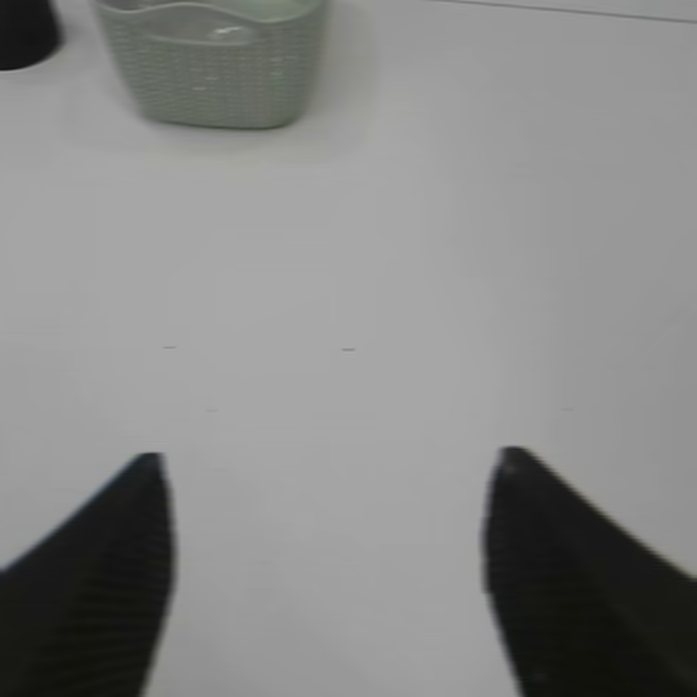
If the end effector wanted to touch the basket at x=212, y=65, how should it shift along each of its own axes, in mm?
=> left: 66mm; up: 32mm; forward: 393mm
